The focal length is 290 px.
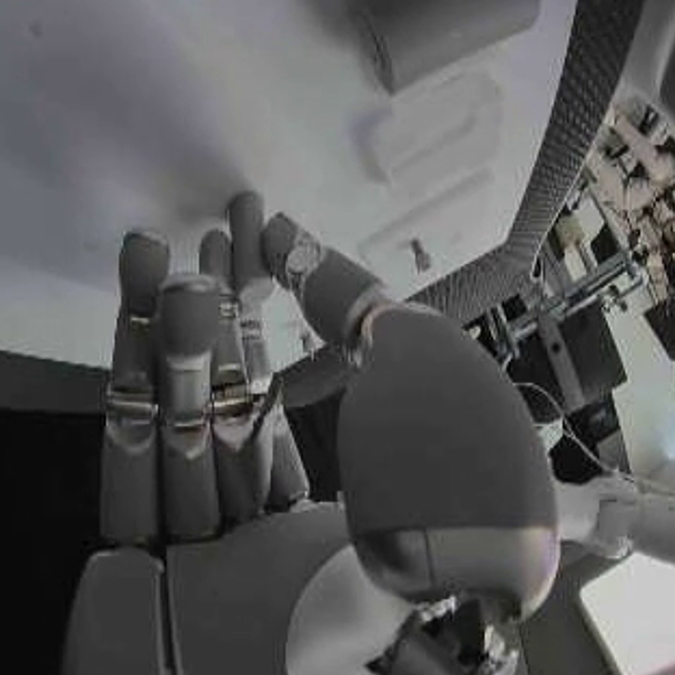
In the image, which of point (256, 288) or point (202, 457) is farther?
point (256, 288)

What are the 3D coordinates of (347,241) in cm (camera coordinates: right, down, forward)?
(0.7, -5.4, 19.8)

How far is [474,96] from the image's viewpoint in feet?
0.410

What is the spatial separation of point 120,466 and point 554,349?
138.0cm

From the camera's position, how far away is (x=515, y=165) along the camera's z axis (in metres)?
0.192

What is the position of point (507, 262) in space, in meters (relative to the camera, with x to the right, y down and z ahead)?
(0.267, -0.093, 0.406)

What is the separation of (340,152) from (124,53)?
0.100 m

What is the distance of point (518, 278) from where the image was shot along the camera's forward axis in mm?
512

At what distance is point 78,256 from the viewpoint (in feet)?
0.318

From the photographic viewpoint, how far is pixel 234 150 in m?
0.103

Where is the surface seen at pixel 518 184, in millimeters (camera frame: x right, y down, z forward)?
(164, -108, 219)

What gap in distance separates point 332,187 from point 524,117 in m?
0.138

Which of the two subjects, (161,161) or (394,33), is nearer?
(394,33)

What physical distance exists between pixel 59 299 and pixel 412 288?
1.077 feet

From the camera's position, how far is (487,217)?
24.6 cm

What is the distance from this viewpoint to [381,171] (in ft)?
0.504

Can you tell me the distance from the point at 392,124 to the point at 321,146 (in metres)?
0.038

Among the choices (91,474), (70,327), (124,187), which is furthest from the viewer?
(91,474)

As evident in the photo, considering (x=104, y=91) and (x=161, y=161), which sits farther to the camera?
(x=161, y=161)

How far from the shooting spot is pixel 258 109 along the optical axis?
0.310 feet

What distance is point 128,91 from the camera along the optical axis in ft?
0.207

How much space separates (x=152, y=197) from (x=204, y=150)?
0.028 m

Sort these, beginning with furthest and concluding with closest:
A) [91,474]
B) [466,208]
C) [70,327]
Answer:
[91,474]
[466,208]
[70,327]
